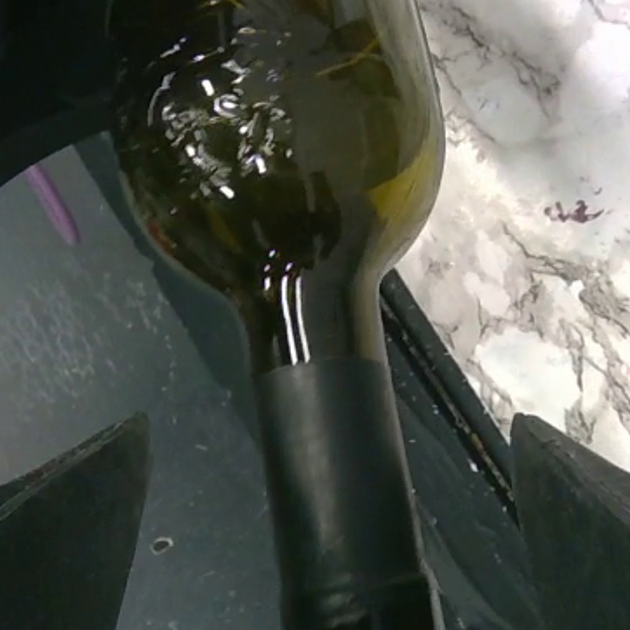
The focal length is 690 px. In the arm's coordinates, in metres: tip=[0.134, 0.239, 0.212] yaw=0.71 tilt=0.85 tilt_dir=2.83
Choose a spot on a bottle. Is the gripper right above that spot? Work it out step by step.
Bottle: at (277, 119)
Spot straight below the gripper: (328, 426)
Offset right in the picture ≈ 0.002 m
Offset up in the picture ≈ 0.063 m
Picture right, in the arm's axes = (cos(yaw), sin(yaw)) = (cos(0.71), sin(0.71)) = (0.758, 0.652)
Picture up, in the arm's axes = (-sin(yaw), cos(yaw)) = (-0.652, 0.758)
Move = offset right × picture right + offset up × picture up = 0.002 × (0.758, 0.652) + 0.063 × (-0.652, 0.758) = (-0.040, 0.049) m
New position = tip + move = (0.134, 0.239) + (-0.040, 0.049) = (0.094, 0.288) m
Distance to move = √((-0.040)² + 0.049²) = 0.063 m
Lined up (within 0.02 m)? 0.063 ≥ 0.02, so no
